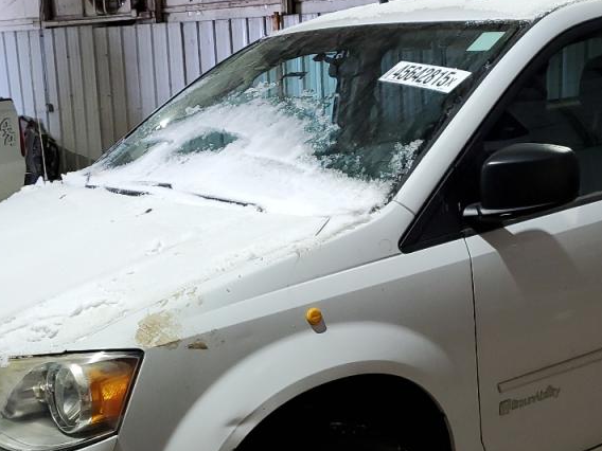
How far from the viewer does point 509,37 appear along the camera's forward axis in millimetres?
2887

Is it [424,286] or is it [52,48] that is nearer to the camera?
[424,286]

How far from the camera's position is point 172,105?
3.71 metres

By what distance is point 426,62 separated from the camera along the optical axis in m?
2.99

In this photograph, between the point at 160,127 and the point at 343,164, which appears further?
the point at 160,127

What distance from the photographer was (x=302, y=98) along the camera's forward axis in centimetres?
319

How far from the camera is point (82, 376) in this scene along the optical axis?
2.16m

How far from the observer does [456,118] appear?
2.69 meters

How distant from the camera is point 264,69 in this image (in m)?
3.51

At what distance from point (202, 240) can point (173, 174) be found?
677 millimetres

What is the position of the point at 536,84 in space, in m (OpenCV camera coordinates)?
(0.65, -0.39, 2.84)

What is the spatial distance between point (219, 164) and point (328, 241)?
0.77 meters

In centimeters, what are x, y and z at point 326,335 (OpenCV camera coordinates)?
(6, 25, 235)

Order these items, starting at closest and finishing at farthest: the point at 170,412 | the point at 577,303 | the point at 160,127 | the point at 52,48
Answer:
the point at 170,412, the point at 577,303, the point at 160,127, the point at 52,48

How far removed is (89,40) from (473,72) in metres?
11.0

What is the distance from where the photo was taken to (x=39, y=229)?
2925mm

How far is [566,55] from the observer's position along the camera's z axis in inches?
116

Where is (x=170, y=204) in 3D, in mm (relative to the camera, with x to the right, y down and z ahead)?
(-357, -53, 2908)

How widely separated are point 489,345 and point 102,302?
3.19 feet

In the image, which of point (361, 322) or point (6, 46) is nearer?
point (361, 322)

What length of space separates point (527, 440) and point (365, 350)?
645 mm

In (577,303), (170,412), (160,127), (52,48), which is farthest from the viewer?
(52,48)

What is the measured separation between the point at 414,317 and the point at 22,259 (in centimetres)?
100
